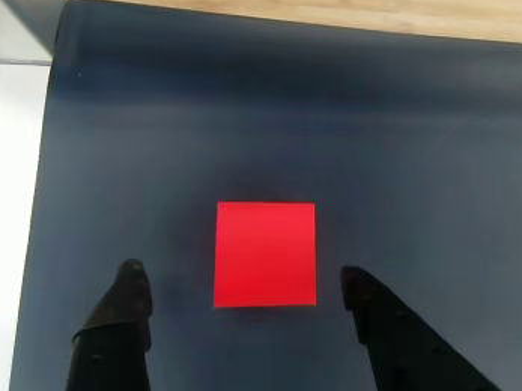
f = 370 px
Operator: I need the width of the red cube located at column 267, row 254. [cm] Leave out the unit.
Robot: 2.9
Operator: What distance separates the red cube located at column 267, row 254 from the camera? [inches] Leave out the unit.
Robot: 4.3
